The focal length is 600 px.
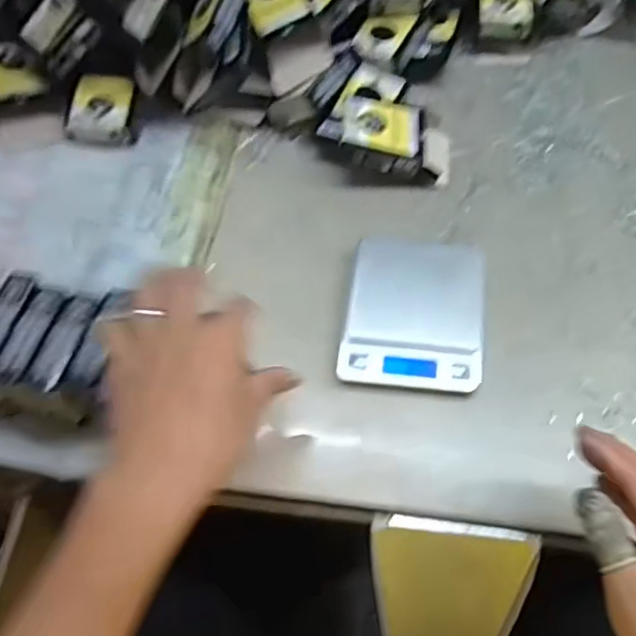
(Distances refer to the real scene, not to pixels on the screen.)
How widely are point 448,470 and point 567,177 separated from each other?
30.4cm

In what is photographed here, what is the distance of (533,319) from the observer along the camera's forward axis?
0.471 metres

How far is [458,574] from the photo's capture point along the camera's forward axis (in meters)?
0.449

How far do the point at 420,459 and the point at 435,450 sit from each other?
0.013 metres

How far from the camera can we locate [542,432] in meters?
0.415

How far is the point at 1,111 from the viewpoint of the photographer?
589 millimetres

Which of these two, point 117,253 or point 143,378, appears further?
point 117,253

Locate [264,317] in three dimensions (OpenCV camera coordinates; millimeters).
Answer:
(-37, 3, 477)

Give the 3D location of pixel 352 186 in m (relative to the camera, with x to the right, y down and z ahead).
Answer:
(0.035, -0.112, 0.554)

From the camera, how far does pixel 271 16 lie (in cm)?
56.1

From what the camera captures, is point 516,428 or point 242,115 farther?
point 242,115

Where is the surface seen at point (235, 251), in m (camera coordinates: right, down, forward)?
(-0.063, -0.050, 0.520)

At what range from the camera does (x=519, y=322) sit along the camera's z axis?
1.542 ft

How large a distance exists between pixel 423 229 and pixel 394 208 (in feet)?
0.113

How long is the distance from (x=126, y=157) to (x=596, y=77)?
45.4 centimetres

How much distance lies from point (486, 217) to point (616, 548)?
317mm

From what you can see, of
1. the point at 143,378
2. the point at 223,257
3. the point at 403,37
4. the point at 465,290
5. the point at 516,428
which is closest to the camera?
the point at 143,378

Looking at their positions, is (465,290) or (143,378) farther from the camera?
(465,290)

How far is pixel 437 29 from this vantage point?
0.622 meters

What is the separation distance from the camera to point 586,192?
0.536 m

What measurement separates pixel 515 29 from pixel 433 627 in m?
0.553

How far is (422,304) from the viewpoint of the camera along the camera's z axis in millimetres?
465

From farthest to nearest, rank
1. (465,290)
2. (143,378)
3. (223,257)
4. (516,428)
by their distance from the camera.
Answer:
(223,257), (465,290), (516,428), (143,378)
